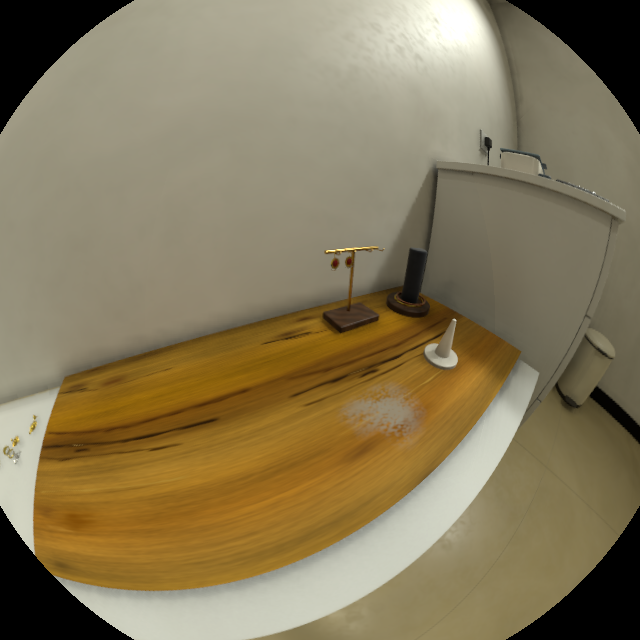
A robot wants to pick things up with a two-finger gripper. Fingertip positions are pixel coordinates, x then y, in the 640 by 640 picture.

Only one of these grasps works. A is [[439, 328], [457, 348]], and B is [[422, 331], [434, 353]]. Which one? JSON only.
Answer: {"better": "A", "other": "misses"}

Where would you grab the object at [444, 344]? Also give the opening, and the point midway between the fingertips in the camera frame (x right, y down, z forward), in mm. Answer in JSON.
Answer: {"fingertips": [[436, 334], [457, 342]], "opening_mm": 35, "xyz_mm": [190, 27, 295]}

